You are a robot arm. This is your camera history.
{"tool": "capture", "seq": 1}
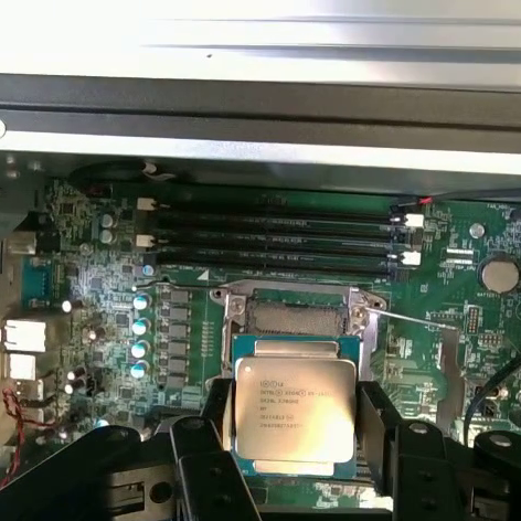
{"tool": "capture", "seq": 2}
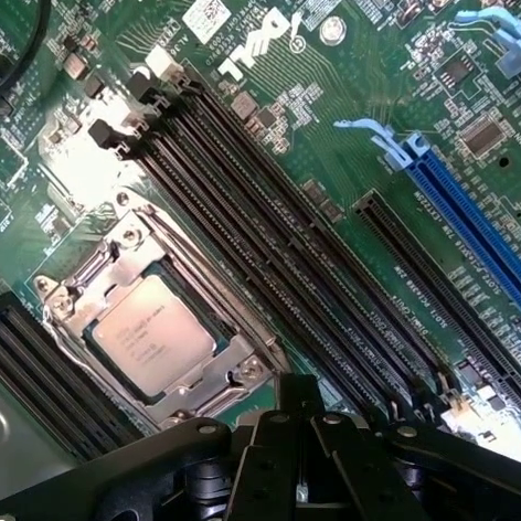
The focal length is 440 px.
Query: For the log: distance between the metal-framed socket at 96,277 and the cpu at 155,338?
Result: In the real scene, the metal-framed socket at 96,277 and the cpu at 155,338 are separated by 3.4 cm, point to point.
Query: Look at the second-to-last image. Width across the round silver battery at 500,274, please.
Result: Width-wise, the round silver battery at 500,274 comes in at 2.2 cm.
